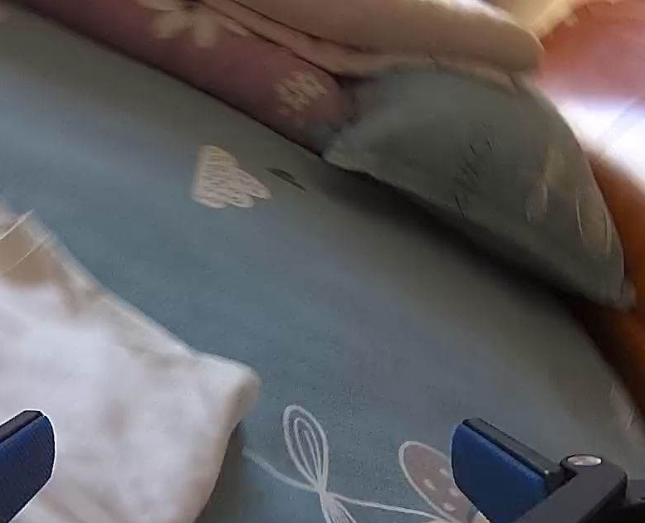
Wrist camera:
what's the real distance point [132, 200] to point [285, 386] Approx. 6.6 inches.
what's the real distance point [501, 381] to point [566, 241] Approx. 12.1 inches.
what's the real distance point [311, 168] to point [164, 501] Approx. 21.0 inches.
What's the range from the camera to point [164, 501]? Approx. 7.8 inches.
Distance of point [285, 386] from the lens? Approx. 12.8 inches.
